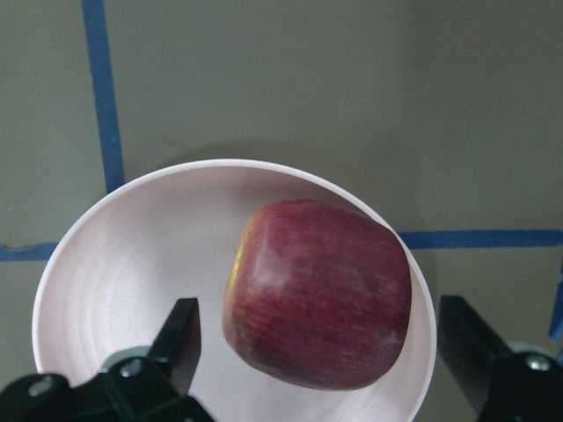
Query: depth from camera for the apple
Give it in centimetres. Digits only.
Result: 14.0
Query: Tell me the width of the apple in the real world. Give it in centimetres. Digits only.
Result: 6.8
